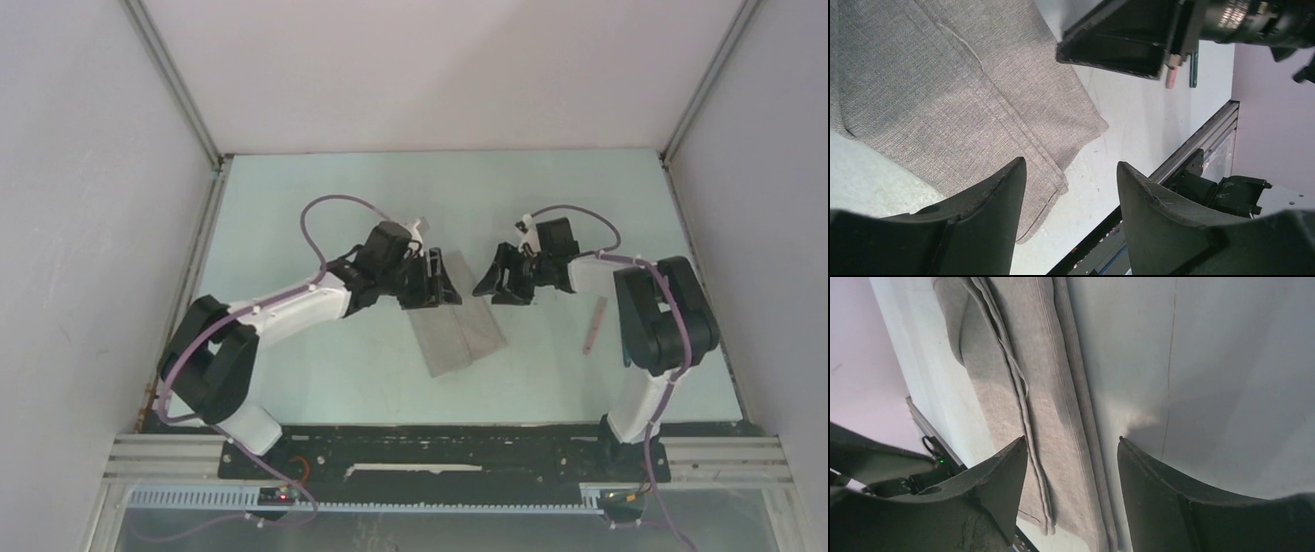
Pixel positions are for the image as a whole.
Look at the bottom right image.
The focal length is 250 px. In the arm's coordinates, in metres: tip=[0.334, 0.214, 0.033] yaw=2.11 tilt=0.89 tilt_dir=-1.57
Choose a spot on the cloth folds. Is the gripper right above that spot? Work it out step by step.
Cloth folds: at (1042, 381)
Spot straight below the gripper: (1097, 429)
Error right in the picture ~ -0.045 m
Error up in the picture ~ 0.024 m
Picture right, in the arm's axes = (cos(yaw), sin(yaw)) = (cos(2.11), sin(2.11)) = (-0.513, 0.858)
Picture up, in the arm's axes = (-sin(yaw), cos(yaw)) = (-0.858, -0.513)
Move = error right * picture right + error up * picture up = -0.045 * (-0.513, 0.858) + 0.024 * (-0.858, -0.513) = (0.002, -0.051) m
New position = tip + move = (0.334, 0.214) + (0.002, -0.051) = (0.336, 0.163) m
Length of the move = sqrt(0.002**2 + (-0.051)**2) = 0.051 m
Lined up (within 0.02 m)? 0.051 >= 0.02, so no
